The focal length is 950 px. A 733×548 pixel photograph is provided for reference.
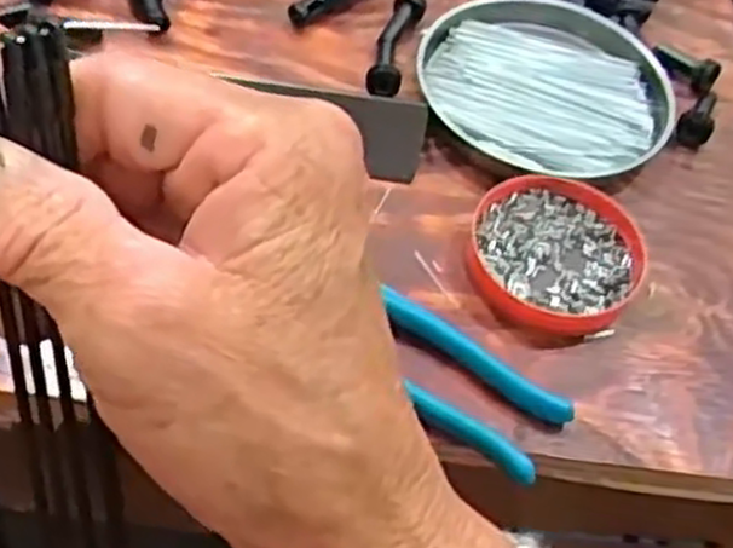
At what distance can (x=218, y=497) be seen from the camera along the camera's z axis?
16.8 centimetres

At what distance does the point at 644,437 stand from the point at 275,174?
28.4 centimetres

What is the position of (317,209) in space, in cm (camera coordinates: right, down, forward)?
(-0.9, -1.2, 17.4)

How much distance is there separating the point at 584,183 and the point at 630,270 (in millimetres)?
53

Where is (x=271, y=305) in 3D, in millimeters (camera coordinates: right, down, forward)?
(-17, 6, 167)

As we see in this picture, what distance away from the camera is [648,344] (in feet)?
1.430

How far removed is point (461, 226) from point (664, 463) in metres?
0.142

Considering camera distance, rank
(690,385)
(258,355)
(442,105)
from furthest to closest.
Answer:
(442,105) → (690,385) → (258,355)

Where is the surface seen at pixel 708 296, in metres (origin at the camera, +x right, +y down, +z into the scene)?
(0.163, 0.011, 0.458)

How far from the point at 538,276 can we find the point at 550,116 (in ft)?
0.357

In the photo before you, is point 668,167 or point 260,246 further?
point 668,167

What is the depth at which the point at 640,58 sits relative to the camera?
543 mm

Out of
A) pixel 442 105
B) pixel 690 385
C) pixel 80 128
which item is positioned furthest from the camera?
pixel 442 105

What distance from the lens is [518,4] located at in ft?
1.805

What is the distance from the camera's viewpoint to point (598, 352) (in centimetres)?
42.5

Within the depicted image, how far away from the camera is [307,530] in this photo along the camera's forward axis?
0.170 metres

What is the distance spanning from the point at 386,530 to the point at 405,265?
0.271 metres

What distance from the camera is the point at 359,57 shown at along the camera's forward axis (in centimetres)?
52.5

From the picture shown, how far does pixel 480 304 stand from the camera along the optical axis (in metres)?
0.434

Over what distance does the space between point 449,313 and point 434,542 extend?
24.9 cm

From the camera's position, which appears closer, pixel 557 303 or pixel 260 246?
pixel 260 246

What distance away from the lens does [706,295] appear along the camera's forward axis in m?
0.458

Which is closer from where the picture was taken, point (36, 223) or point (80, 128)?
point (36, 223)
